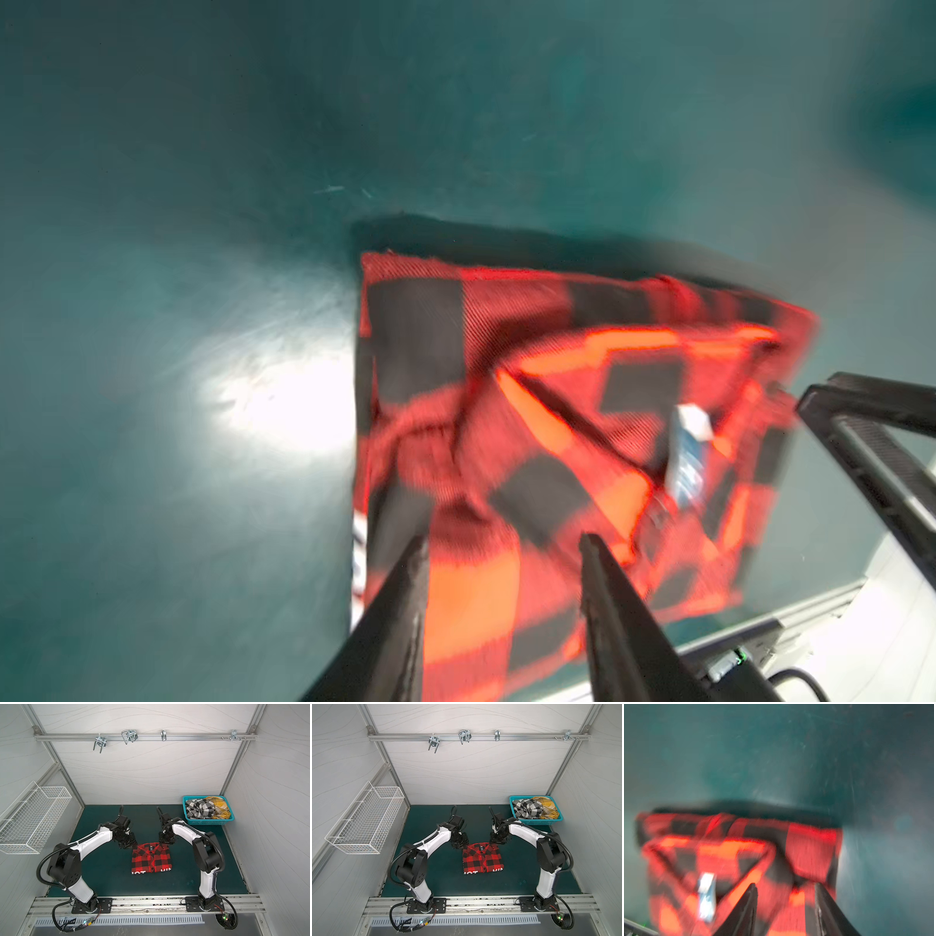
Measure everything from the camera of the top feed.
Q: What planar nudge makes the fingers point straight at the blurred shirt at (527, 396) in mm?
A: 9 mm to the right, then 7 mm up
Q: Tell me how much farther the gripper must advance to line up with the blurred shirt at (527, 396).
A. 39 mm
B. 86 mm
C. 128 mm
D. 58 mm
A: D.
